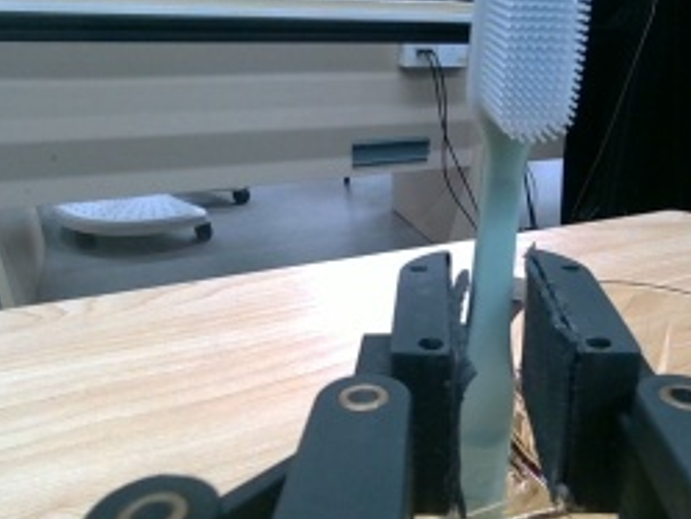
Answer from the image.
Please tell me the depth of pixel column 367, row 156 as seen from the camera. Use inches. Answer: Roughly 61 in from the viewpoint.
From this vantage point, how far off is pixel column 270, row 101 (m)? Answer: That's 1.41 m.
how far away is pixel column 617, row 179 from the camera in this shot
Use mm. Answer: Somewhere near 1360 mm.
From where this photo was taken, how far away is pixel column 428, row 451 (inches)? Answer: Roughly 3 in.
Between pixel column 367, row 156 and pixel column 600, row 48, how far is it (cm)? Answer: Approximately 61 cm.
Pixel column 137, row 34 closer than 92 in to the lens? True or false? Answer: true
